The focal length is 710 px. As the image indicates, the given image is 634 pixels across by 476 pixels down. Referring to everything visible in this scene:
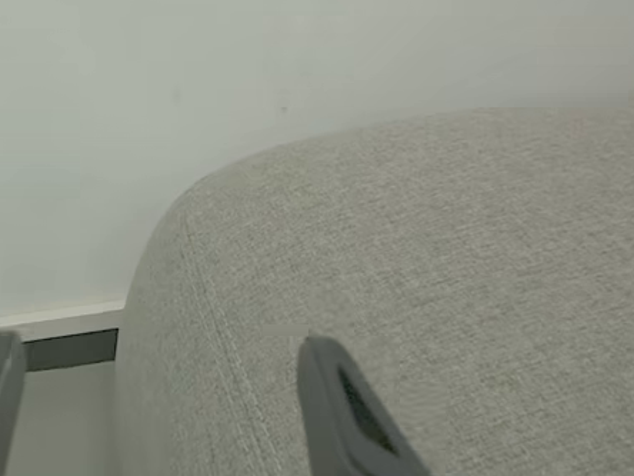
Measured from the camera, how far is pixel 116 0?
1.570ft

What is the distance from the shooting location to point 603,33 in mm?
648

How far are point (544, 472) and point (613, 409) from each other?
28mm

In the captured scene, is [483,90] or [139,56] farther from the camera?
[483,90]

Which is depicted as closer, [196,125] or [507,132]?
[507,132]

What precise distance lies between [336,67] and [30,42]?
0.24 m

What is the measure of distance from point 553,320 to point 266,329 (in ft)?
0.29

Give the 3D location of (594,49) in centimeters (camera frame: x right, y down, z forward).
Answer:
(23.4, -16.1, 65.6)

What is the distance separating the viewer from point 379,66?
588 mm

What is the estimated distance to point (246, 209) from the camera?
0.29 meters

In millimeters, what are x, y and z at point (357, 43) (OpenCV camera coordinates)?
(29, -153, 570)

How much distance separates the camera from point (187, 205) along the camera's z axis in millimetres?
320

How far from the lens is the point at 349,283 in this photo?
0.798 feet

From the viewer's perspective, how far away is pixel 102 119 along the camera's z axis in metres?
0.52

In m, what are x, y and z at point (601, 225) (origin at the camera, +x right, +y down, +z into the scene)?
(0.095, -0.004, 0.260)

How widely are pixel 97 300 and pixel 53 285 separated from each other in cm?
4.6

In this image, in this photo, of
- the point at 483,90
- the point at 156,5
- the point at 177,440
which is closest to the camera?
the point at 177,440

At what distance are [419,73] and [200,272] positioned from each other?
0.39 m

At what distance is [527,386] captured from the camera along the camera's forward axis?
201 millimetres

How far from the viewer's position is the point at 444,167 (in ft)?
0.99

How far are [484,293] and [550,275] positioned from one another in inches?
0.87

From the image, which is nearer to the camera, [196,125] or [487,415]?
[487,415]

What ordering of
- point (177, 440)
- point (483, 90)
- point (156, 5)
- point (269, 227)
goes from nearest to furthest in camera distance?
point (177, 440), point (269, 227), point (156, 5), point (483, 90)
